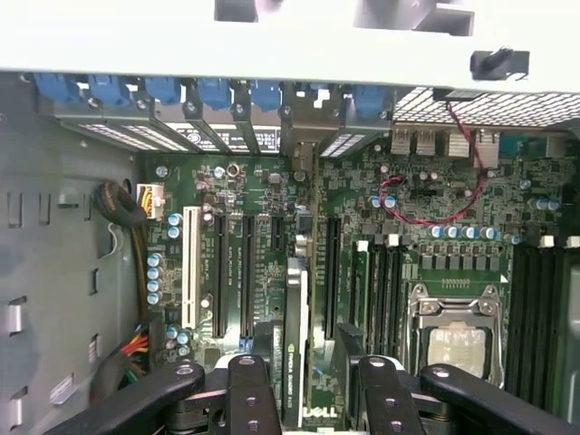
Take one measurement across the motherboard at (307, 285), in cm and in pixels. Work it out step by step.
Actual size ≈ 27.4 cm
Edge pixels: (147, 299), (512, 269)
Size in pixels = √((512 - 147)² + (299 - 269)²) = 366 px
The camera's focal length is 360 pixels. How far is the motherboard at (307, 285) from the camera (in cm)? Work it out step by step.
Depth = focal length × actual size / size in pixels = 360 × 27.4 / 366 = 27.0 cm
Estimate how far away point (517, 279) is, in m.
0.269
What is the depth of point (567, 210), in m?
0.268
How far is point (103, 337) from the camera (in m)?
0.214
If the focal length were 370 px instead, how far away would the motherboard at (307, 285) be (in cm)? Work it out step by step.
Depth = focal length × actual size / size in pixels = 370 × 27.4 / 366 = 27.7 cm
